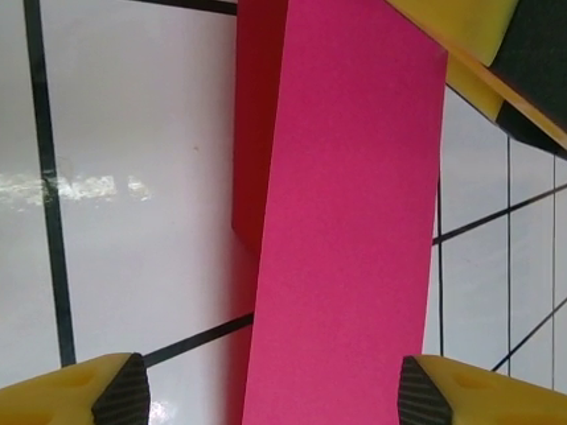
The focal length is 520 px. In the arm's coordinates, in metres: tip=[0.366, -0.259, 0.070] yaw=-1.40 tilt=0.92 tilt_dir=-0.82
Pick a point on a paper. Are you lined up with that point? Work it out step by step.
Paper: pixel (342, 283)
Spot straight below the gripper: (100, 318)
Offset right in the picture ~ 0.078 m
Offset up in the picture ~ 0.001 m
Picture right, in the arm's axes = (cos(yaw), sin(yaw)) = (cos(-1.40), sin(-1.40)) = (0.170, -0.985)
Picture up, in the arm's axes = (-sin(yaw), cos(yaw)) = (0.985, 0.170)
Move = offset right * picture right + offset up * picture up = 0.078 * (0.170, -0.985) + 0.001 * (0.985, 0.170) = (0.014, -0.077) m
New position = tip + move = (0.366, -0.259) + (0.014, -0.077) = (0.380, -0.336) m
Distance to move = sqrt(0.014**2 + (-0.077)**2) = 0.078 m
Lined up (within 0.02 m)? 0.078 >= 0.02, so no
